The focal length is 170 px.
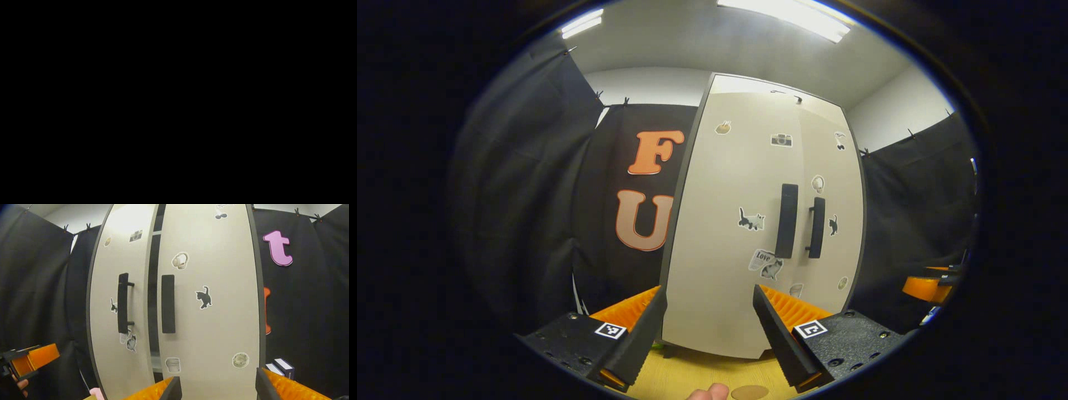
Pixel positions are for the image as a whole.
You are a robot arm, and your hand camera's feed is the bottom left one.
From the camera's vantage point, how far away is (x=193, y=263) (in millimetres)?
425

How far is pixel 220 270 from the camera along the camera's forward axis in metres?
0.41

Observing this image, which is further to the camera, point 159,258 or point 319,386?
point 319,386

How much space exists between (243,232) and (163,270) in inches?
10.45

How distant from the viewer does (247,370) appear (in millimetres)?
359

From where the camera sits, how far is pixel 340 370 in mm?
555

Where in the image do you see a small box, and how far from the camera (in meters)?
(281, 365), 0.505 meters

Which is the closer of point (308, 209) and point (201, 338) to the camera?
point (201, 338)

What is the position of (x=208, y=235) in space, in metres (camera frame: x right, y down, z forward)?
(0.090, -0.224, 0.429)

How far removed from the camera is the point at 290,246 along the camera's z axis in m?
0.88

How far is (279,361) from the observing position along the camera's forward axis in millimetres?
557

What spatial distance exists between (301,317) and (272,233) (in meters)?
0.72

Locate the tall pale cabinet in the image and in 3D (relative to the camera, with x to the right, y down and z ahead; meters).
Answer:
[212, 221], at (0.102, -0.285, 0.434)

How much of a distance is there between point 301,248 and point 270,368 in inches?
39.20

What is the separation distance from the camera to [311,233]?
2.763ft

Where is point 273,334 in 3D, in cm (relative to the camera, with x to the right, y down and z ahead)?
(59.5, 23.3, 83.1)

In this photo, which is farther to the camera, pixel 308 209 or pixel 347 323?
pixel 308 209

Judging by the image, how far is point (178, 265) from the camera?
433mm

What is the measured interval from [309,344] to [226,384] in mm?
835
